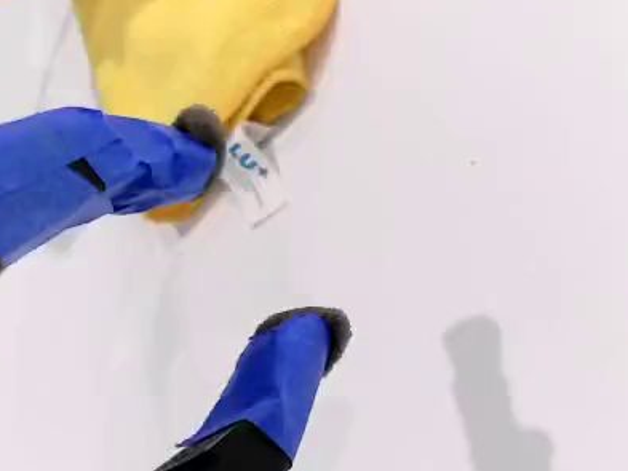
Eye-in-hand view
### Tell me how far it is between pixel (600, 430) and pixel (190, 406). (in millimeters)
It's about 153 millimeters.

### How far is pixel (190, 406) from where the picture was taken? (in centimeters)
Close to 27.4 centimeters.

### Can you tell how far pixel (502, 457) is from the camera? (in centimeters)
Looks like 19.1 centimeters.

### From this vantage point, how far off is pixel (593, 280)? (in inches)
Roughly 7.1 inches.

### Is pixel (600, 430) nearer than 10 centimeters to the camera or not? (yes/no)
no

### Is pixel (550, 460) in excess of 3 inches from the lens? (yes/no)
yes

